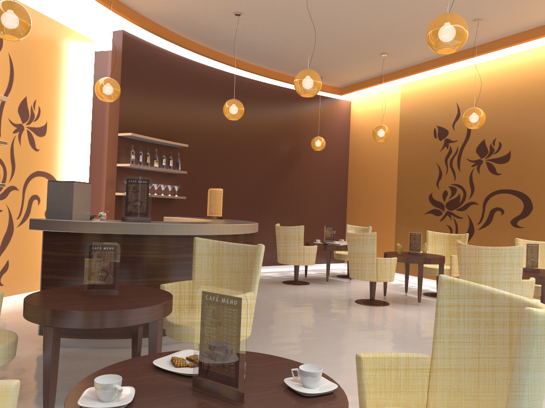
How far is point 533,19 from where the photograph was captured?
6439 mm

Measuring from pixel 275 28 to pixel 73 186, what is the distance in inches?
170

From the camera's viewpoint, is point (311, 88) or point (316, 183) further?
point (316, 183)

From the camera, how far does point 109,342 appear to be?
13.4 feet

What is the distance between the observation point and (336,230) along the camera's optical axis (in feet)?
34.8

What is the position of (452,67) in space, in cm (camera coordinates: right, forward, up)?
(315, 827, 239)

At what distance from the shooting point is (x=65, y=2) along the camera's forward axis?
6.23 meters

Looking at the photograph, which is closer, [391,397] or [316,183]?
[391,397]

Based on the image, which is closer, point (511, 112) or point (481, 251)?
point (481, 251)

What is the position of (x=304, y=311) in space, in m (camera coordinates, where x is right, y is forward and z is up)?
(0.40, 5.91, -1.35)

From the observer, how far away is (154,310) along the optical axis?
2.75 m

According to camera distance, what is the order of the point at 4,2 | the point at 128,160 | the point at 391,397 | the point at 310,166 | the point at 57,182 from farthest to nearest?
1. the point at 310,166
2. the point at 128,160
3. the point at 57,182
4. the point at 4,2
5. the point at 391,397

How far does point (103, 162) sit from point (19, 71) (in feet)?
6.80

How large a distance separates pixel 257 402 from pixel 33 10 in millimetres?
6585

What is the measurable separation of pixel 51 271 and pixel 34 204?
2766mm

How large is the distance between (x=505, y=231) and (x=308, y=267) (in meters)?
4.19

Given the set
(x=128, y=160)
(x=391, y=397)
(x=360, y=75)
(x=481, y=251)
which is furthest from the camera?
(x=360, y=75)

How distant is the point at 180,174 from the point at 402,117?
4546mm

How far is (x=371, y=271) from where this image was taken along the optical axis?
249 inches

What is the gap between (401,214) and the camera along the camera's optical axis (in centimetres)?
933

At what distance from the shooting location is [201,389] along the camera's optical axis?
1.51 meters

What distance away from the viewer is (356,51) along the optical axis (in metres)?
7.99

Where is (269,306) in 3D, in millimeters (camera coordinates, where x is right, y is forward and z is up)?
(-38, 6110, -1333)
